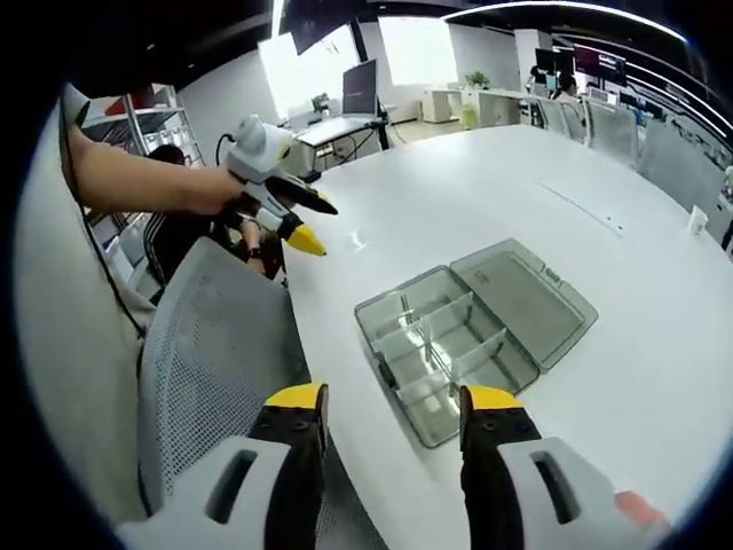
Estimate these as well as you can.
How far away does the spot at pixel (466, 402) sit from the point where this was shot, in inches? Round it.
3 in
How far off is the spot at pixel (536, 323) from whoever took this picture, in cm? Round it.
22 cm
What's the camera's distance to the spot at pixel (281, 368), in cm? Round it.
27 cm
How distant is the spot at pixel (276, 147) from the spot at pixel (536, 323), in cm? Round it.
36 cm
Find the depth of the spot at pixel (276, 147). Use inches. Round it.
9 in
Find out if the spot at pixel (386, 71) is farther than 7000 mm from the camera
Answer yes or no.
no
